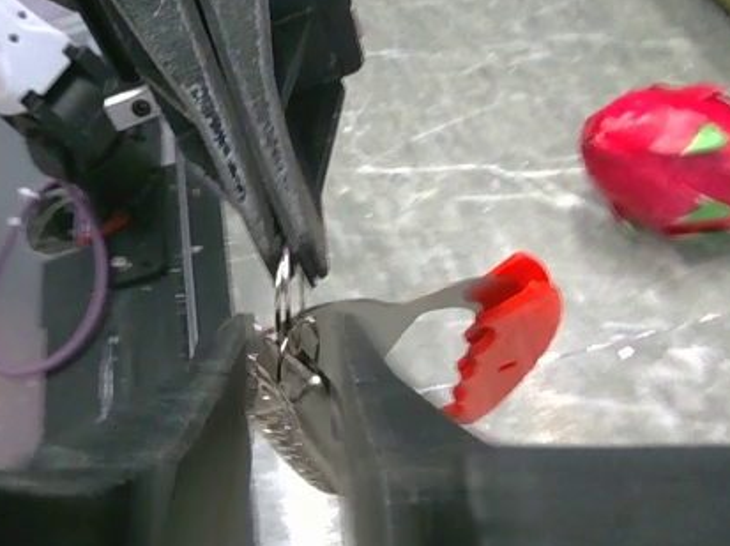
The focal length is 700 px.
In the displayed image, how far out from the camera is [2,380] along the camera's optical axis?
534mm

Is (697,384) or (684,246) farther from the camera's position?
(684,246)

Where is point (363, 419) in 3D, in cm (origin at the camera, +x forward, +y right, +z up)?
(9.0, 0.0, -1.9)

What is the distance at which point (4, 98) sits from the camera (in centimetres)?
45.7

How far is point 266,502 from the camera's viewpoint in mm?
452

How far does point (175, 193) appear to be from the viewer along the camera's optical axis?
0.601 metres

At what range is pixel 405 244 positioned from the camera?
52.6 cm

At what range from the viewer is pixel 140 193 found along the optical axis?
0.583m

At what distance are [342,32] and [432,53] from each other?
17.51 inches

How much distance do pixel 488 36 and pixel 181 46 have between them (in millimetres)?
520

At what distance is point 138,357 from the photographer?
0.520 meters

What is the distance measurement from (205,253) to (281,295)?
43.4 cm

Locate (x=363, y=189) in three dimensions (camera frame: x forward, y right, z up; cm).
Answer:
(55.9, -0.2, 6.7)

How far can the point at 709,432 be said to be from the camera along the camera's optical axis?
1.386ft

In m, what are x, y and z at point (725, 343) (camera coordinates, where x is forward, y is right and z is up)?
(0.446, 0.222, -0.043)

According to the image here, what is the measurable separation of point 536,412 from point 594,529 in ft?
1.417

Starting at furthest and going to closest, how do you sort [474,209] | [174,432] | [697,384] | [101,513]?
[474,209] → [697,384] → [174,432] → [101,513]

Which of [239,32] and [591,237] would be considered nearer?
[239,32]

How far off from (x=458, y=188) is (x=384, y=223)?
0.208ft

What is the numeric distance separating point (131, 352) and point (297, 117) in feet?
1.272

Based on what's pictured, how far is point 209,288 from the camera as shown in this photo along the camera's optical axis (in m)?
0.544

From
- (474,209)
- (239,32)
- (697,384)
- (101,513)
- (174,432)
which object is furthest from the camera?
(474,209)

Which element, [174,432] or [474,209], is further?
[474,209]
